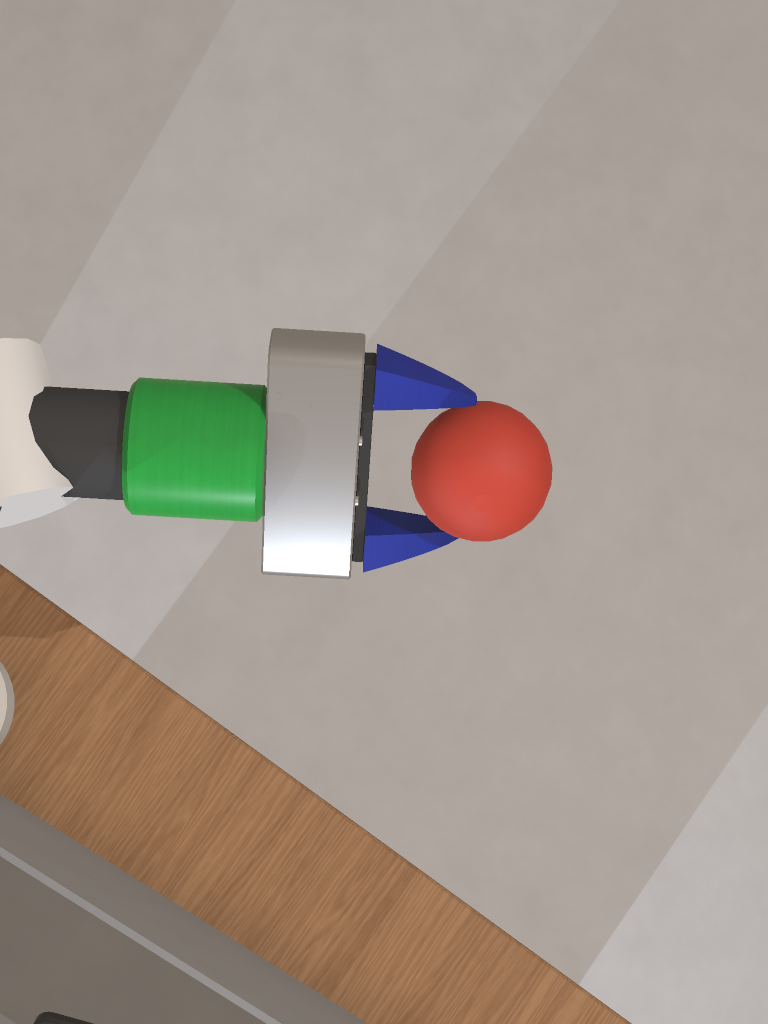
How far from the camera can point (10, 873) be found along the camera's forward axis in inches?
46.16

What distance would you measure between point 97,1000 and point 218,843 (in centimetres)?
13.3

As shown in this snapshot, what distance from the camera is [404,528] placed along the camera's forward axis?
0.868 metres

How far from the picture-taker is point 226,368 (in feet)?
6.416

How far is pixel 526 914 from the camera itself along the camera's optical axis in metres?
1.870

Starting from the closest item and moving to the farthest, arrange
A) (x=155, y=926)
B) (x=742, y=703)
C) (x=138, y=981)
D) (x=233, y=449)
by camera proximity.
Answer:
(x=233, y=449)
(x=155, y=926)
(x=138, y=981)
(x=742, y=703)

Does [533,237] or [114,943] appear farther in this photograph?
[533,237]

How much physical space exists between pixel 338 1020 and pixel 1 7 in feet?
4.514

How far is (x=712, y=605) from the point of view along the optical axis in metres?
1.928

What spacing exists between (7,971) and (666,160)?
49.89 inches

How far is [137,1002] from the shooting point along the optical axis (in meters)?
1.161

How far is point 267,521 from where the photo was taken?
0.853 m

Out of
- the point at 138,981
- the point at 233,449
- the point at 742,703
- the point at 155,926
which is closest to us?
the point at 233,449

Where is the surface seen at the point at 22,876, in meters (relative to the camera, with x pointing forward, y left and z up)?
(1.172, 0.251, -0.253)

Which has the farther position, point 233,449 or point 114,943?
point 114,943

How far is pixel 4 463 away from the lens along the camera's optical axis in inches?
31.98

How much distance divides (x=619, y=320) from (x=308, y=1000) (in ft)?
3.535

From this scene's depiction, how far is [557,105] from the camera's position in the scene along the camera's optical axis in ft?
6.609

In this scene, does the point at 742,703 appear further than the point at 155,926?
Yes

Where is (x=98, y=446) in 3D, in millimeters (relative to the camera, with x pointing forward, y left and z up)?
(824, 139, 32)

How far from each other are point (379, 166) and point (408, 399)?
1.225m

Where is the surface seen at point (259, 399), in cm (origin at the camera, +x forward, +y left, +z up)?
(83.0, 6.1, 5.5)

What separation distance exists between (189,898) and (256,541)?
2.579 feet
